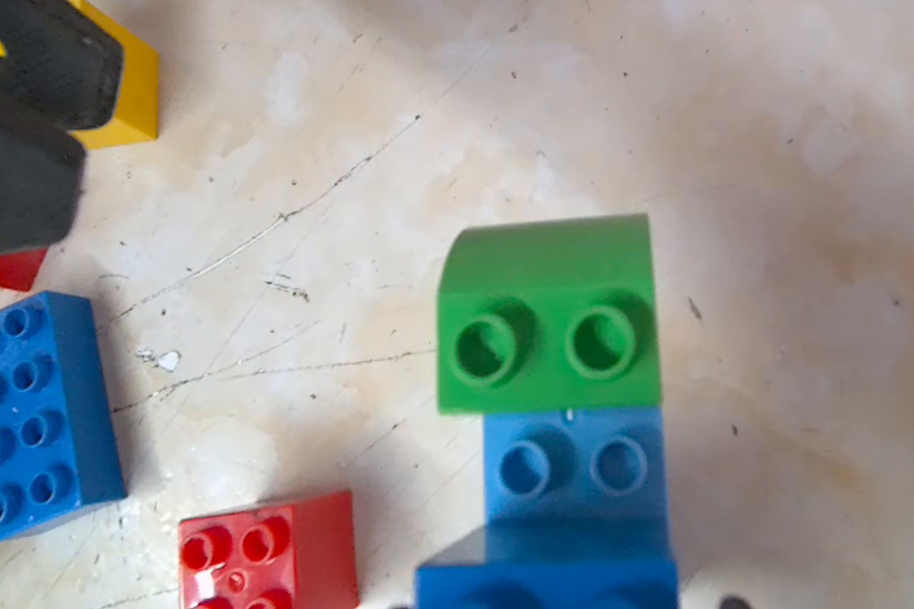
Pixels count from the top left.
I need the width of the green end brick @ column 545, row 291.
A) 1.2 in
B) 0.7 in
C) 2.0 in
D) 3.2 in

A) 1.2 in

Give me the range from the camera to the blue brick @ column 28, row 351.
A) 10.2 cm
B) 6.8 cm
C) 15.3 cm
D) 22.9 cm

D) 22.9 cm

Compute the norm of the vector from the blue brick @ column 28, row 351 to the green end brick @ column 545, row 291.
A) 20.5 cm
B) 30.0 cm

A) 20.5 cm

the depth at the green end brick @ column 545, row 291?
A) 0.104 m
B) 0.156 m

A) 0.104 m

